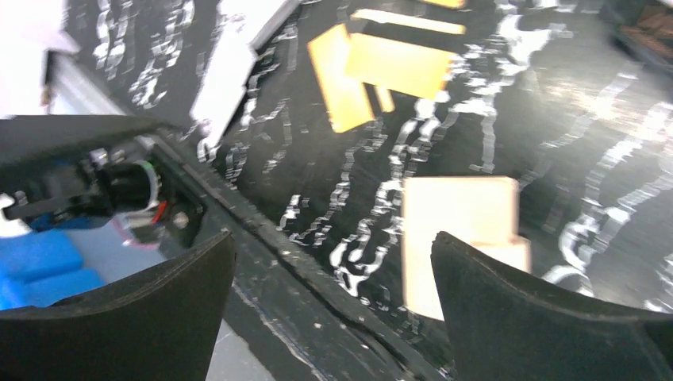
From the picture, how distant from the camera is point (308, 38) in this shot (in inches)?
12.09

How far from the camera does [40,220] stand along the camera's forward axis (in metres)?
0.326

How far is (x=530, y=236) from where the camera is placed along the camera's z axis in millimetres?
236

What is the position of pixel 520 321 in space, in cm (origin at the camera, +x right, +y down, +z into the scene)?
(4.1, 2.9, 7.7)

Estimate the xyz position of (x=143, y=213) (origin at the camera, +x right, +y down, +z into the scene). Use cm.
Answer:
(-26.2, 2.7, 46.3)

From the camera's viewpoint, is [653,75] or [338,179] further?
[338,179]

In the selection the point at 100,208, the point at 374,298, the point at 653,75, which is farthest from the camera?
the point at 100,208

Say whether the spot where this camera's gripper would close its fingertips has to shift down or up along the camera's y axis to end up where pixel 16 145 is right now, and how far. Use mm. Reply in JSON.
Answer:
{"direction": "up", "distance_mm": 39}

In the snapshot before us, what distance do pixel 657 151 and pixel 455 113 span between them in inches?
4.64

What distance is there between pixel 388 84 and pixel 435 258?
173 mm

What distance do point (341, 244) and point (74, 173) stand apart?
270mm

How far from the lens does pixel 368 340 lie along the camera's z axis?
32.0cm

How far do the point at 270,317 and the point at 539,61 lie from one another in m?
0.338

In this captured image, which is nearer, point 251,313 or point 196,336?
point 196,336

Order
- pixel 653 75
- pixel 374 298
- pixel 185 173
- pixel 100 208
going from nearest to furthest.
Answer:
1. pixel 653 75
2. pixel 374 298
3. pixel 100 208
4. pixel 185 173

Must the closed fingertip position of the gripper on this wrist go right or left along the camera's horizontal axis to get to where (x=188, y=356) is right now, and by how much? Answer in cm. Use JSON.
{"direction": "left", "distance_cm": 4.2}

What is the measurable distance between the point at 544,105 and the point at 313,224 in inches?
8.21

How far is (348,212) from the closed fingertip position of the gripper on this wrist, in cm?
16.0

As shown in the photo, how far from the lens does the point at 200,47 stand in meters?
0.379

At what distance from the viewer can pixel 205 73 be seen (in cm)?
37.8

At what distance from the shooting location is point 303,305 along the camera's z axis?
352 mm

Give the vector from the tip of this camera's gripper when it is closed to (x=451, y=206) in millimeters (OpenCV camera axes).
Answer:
(87, -10, 104)

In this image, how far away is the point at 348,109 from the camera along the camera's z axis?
296mm

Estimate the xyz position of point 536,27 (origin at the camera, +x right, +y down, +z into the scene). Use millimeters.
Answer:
(129, -107, 219)

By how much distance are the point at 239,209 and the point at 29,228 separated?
19.7 centimetres

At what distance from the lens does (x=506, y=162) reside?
238 millimetres

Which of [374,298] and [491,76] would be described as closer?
[491,76]
